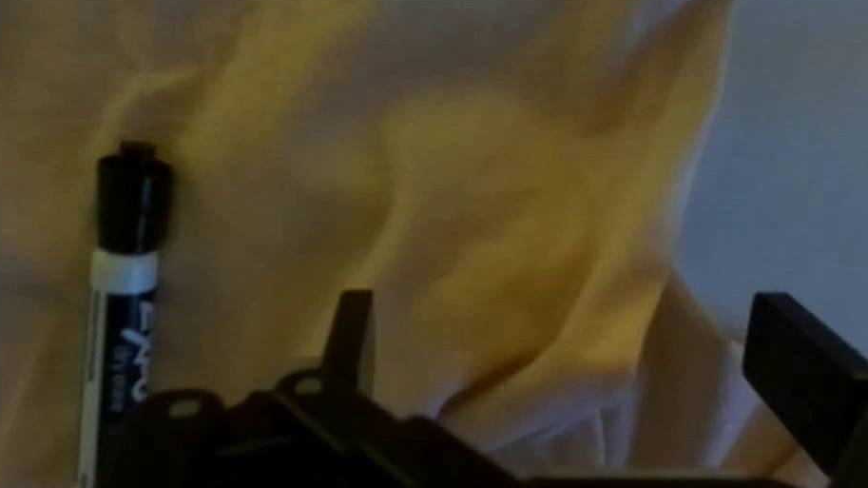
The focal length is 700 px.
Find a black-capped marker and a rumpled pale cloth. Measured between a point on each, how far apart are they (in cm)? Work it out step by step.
Black-capped marker: at (122, 318), depth ≈ 19.4 cm
Rumpled pale cloth: at (352, 147), depth ≈ 18.3 cm
Difference in the image plane ≈ 8.0 cm
Depth difference = 19.4 - 18.3 = 1.1 cm
Straight-line distance = sqrt(difference in the image plane^2 + depth difference^2) = sqrt(8.0^2 + 1.1^2) = 8.1 cm
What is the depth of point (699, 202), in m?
0.180
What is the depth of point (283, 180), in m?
0.185
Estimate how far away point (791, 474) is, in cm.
19.1
